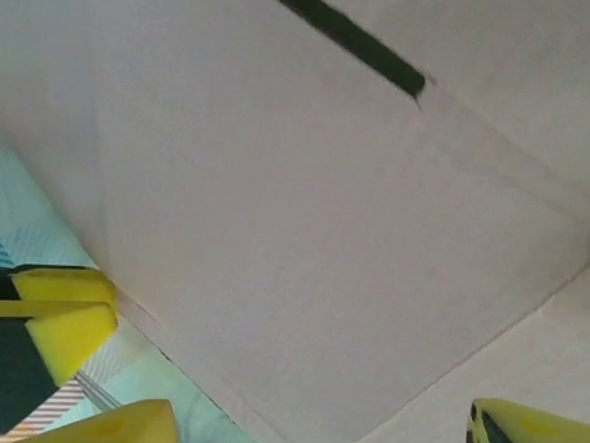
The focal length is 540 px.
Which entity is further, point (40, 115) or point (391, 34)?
point (40, 115)

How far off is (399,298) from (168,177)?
10.6 centimetres

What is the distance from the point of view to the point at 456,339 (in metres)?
0.138

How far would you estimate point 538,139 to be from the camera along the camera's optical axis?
0.311ft

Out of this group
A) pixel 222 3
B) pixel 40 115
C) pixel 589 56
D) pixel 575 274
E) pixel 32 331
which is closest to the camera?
pixel 589 56

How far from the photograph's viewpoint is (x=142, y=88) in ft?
0.621

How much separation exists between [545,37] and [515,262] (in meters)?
0.048

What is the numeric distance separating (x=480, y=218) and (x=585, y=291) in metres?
0.025

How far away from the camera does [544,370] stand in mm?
122

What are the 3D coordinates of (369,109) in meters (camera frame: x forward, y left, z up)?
(0.120, -0.017, 0.025)

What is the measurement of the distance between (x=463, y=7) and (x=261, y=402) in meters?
0.218

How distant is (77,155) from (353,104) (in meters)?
0.190

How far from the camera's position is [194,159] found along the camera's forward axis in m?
0.188

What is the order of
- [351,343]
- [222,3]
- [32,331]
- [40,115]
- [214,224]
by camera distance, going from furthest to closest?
1. [40,115]
2. [32,331]
3. [214,224]
4. [351,343]
5. [222,3]

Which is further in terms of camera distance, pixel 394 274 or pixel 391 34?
pixel 394 274

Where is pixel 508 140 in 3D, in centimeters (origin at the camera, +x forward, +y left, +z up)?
(9.9, -4.0, 1.5)

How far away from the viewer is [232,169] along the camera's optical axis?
0.173 m

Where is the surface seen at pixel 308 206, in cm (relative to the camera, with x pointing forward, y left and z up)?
(15.4, -0.4, 0.4)

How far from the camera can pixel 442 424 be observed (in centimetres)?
16.4

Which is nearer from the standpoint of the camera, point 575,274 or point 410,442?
point 575,274

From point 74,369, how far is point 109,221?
7.5 cm

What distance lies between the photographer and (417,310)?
5.65 inches

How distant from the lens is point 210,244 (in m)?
0.213
